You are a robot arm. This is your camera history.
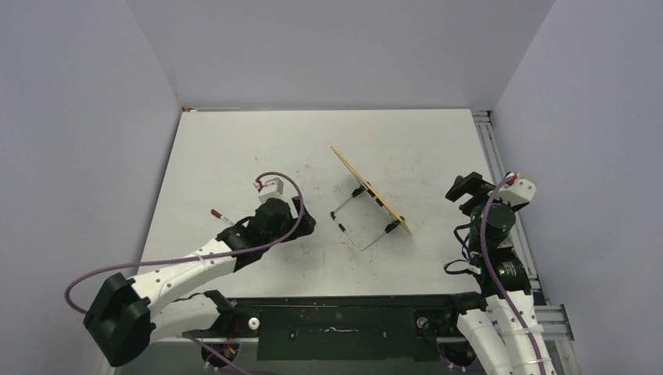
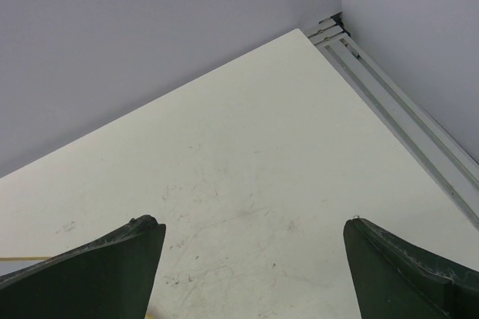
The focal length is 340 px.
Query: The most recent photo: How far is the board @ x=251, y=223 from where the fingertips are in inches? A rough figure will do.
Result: 12 inches.
